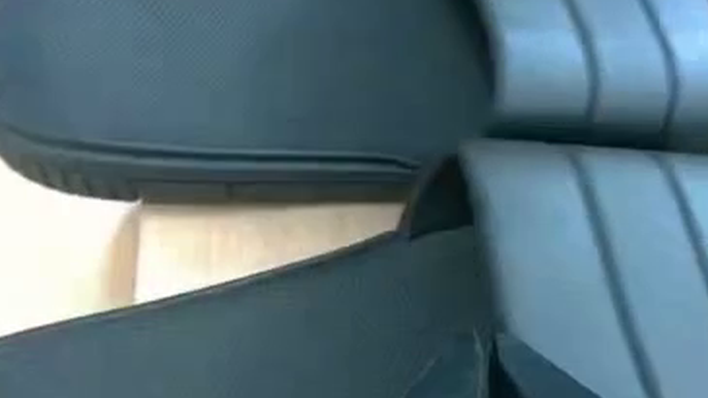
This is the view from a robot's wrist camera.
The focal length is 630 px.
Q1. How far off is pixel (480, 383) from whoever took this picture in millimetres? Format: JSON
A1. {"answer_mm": 82}

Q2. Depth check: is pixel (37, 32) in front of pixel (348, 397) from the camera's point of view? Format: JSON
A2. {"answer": false}

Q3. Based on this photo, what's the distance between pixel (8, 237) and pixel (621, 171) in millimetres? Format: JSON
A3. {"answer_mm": 215}

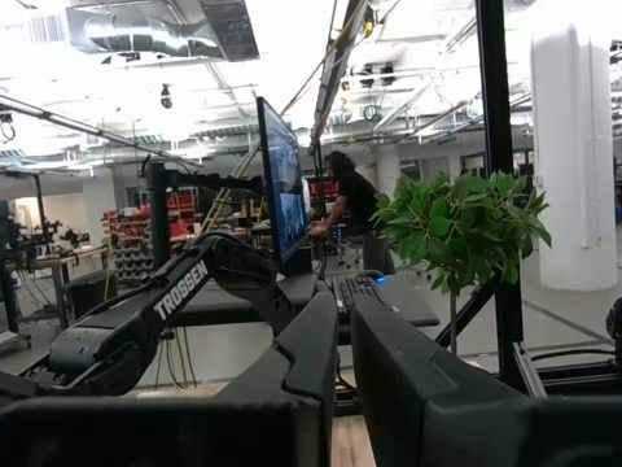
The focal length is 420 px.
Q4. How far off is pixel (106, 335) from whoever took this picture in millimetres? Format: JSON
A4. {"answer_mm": 318}

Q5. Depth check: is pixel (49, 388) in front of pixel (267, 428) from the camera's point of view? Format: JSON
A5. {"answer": false}

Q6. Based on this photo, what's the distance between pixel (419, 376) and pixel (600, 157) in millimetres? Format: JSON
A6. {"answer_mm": 3739}

